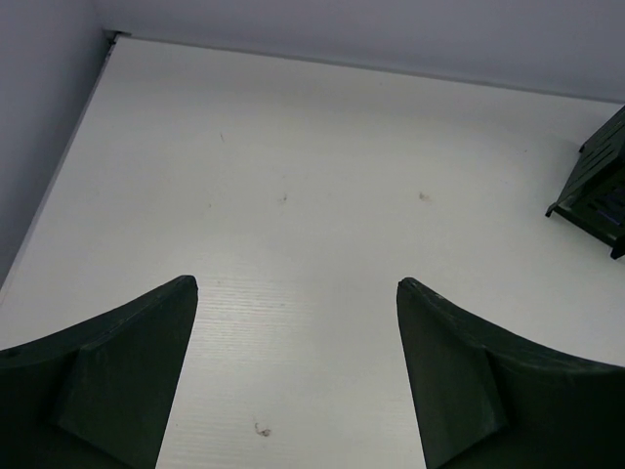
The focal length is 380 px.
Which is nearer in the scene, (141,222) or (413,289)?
(413,289)

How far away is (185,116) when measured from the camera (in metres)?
0.549

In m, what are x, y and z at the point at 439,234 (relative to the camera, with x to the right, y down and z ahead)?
(0.173, -0.009, 0.502)

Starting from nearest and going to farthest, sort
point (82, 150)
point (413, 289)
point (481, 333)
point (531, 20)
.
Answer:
point (481, 333) → point (413, 289) → point (82, 150) → point (531, 20)

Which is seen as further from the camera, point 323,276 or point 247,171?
point 247,171

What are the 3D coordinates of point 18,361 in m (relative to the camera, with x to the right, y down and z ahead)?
(-0.051, 0.021, 0.067)

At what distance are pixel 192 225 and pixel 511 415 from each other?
442mm

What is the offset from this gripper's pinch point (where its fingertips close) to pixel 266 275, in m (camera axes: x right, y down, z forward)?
(-0.044, 0.023, 0.297)

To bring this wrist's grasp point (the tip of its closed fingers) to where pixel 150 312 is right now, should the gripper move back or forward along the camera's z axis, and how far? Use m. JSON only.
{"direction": "back", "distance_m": 0.043}

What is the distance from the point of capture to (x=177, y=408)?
1.208ft

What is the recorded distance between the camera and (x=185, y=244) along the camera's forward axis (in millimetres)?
453

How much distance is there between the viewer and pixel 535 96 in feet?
2.186

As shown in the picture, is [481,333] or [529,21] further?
[529,21]

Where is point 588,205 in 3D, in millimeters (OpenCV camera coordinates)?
(369, -46, 498)

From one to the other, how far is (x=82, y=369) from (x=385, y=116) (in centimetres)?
58.9

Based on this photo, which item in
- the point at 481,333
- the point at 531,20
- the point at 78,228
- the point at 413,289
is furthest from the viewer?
the point at 531,20

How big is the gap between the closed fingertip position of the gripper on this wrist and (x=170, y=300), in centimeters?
4.8

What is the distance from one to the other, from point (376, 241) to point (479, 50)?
0.421 meters

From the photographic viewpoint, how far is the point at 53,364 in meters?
0.067

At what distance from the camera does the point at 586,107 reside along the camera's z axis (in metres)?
0.668

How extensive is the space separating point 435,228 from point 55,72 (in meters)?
0.563

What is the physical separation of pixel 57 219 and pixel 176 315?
415mm

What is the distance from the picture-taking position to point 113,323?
9.4cm

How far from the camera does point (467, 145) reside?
1.931 feet

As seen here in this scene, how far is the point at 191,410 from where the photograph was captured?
0.369 m

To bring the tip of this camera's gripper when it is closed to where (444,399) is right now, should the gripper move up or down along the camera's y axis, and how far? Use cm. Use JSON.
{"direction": "down", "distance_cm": 2.3}

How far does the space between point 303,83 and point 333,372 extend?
0.445 metres
